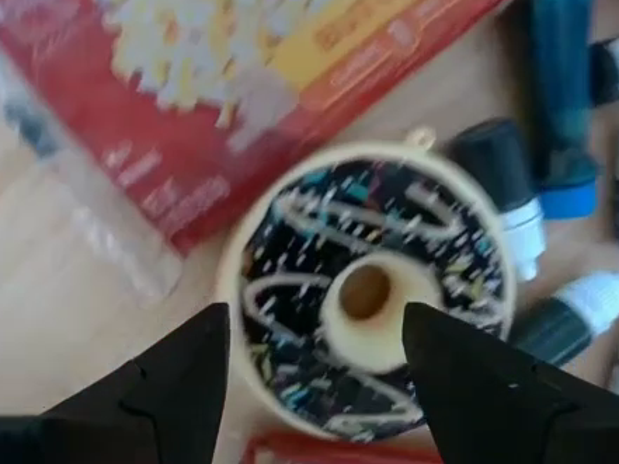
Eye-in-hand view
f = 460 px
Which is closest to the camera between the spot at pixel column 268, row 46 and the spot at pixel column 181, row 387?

The spot at pixel column 181, row 387.

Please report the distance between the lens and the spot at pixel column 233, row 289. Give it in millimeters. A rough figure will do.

111 mm.

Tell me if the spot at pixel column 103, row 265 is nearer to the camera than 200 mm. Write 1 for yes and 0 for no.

1

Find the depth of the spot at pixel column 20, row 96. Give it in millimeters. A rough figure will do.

119 mm.

